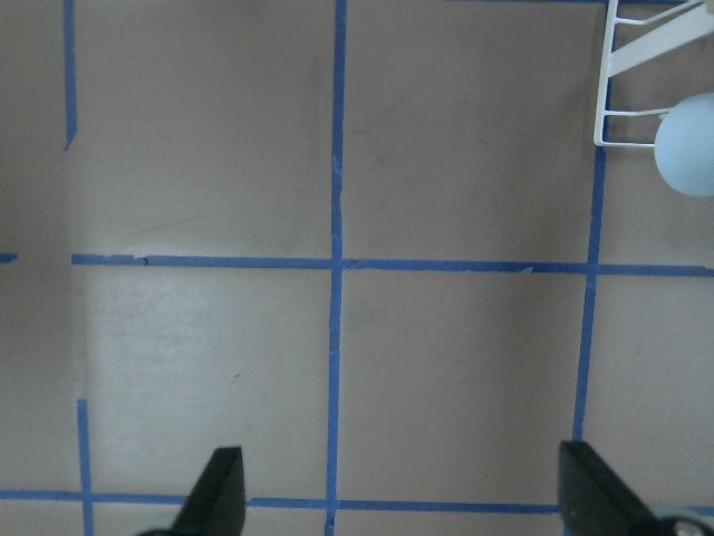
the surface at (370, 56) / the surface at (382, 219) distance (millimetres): 145
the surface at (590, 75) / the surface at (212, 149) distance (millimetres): 345
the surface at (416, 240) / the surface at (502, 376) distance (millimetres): 155
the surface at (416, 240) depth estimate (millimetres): 481
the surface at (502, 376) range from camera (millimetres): 497
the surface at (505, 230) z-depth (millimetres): 479
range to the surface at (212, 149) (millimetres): 473
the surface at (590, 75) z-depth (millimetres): 460
